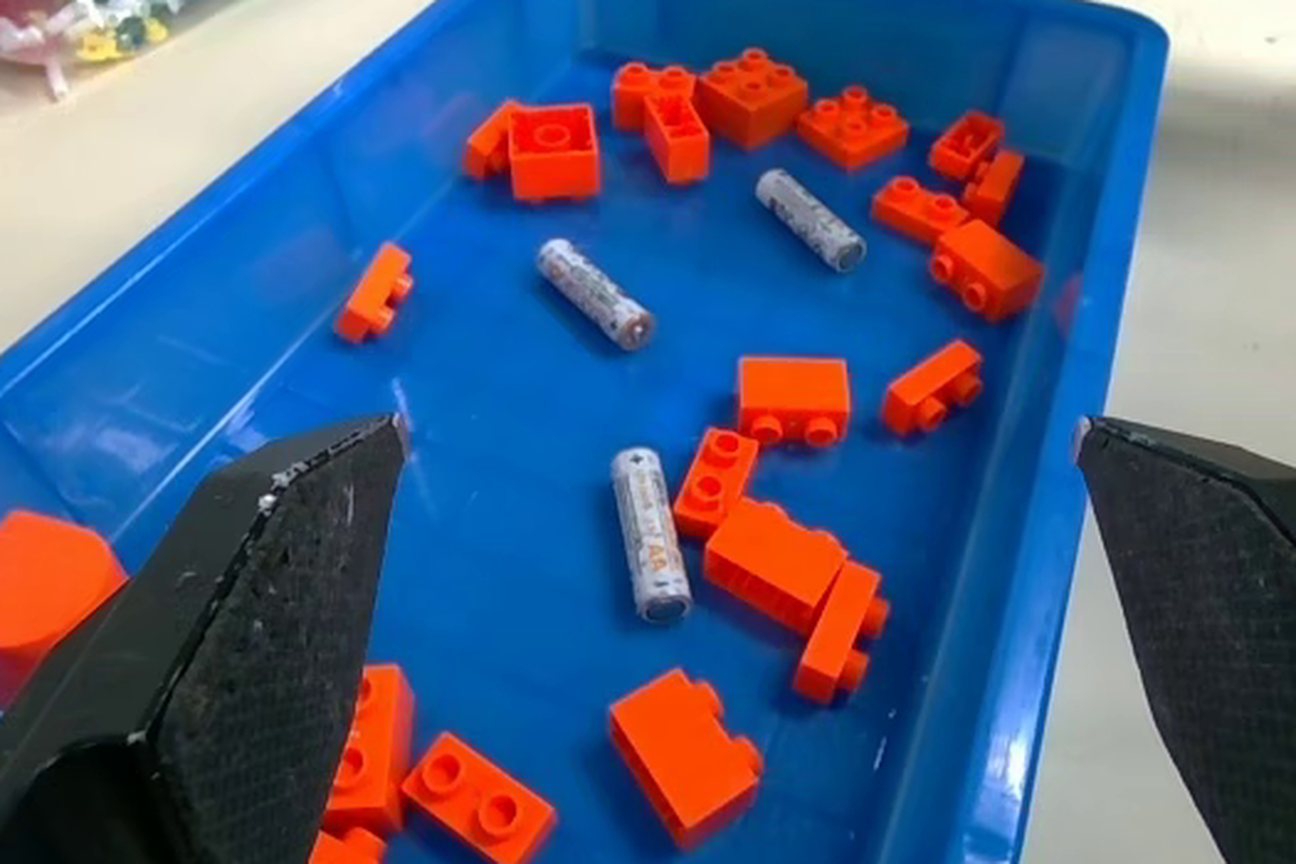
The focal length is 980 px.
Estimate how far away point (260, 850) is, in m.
0.07
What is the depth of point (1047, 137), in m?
0.36
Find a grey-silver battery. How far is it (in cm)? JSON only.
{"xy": [662, 596], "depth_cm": 22.9}
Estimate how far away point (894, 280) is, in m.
0.32
